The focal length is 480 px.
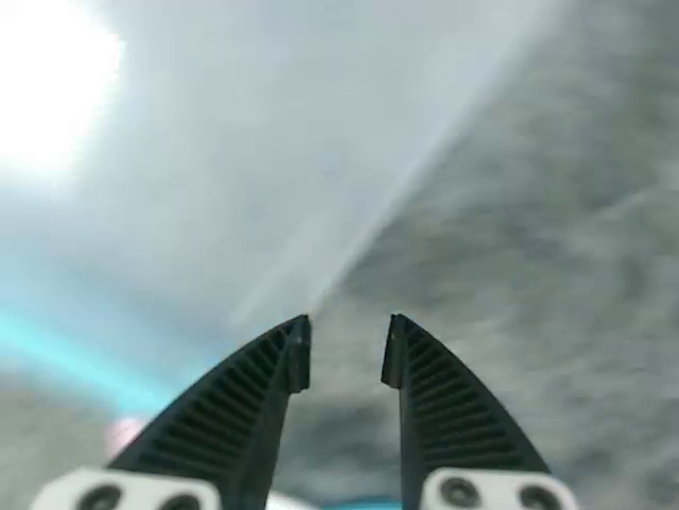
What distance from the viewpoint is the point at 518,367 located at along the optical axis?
14.7 cm

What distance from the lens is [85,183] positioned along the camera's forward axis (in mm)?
123

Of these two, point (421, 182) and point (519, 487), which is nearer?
point (519, 487)

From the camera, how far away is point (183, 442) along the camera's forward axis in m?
0.083

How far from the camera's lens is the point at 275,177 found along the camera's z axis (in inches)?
4.87

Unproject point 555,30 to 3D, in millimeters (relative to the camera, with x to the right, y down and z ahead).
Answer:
(48, -52, 111)

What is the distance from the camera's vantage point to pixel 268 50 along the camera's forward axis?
4.40 inches

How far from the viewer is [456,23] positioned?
0.110 m

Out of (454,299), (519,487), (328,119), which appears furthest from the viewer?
(454,299)

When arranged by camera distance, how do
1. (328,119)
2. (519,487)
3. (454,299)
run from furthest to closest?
(454,299) → (328,119) → (519,487)

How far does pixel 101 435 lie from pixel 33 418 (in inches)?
0.85

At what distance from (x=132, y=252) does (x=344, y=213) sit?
0.193ft

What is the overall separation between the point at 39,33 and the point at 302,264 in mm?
82

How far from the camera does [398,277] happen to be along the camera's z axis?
0.444 feet

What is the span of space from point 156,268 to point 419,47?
9.0 centimetres

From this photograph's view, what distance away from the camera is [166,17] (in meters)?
0.108

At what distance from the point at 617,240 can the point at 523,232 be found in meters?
0.026

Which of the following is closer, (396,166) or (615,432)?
(396,166)

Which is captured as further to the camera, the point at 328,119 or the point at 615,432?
the point at 615,432

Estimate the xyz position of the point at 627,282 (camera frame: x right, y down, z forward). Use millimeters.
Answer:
(79, 8, 137)

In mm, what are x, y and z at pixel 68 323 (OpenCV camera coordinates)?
(-82, 20, 140)

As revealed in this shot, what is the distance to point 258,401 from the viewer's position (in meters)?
0.096

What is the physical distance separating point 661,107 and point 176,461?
0.435 feet
